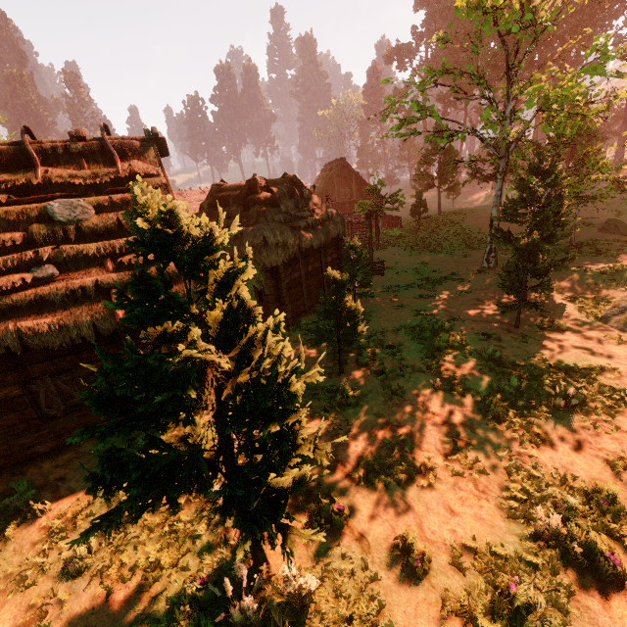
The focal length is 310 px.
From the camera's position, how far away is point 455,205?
44594 millimetres

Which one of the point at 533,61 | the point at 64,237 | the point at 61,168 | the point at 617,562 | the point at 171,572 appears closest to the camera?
the point at 617,562

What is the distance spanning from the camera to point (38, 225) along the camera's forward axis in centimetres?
809

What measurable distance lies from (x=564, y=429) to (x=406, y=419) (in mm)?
3672

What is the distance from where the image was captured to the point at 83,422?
8555mm

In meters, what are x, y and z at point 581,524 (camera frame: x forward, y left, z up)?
(5.59, -4.77, -3.76)

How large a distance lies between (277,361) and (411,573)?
4412 millimetres

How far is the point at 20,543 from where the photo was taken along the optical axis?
628 centimetres

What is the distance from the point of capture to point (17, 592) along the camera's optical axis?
5.56m

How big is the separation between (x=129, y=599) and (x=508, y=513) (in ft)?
22.6

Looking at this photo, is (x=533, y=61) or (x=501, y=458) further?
(x=533, y=61)

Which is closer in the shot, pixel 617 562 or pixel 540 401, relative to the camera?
pixel 617 562

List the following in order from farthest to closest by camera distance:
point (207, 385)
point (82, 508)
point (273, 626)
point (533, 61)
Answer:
point (533, 61), point (82, 508), point (273, 626), point (207, 385)

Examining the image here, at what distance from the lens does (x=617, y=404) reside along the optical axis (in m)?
8.00

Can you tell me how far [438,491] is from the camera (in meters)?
6.52

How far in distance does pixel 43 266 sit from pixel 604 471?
13445 millimetres

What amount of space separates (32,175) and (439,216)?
33.0 metres

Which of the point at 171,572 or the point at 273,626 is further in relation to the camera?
the point at 171,572

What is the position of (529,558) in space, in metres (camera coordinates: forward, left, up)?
(5.13, -3.53, -4.01)

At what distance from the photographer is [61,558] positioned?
6.01 metres

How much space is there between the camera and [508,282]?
11758 mm

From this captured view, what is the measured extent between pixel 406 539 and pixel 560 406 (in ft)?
18.7

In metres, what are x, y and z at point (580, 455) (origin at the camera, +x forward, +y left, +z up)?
(6.88, -5.85, -3.10)
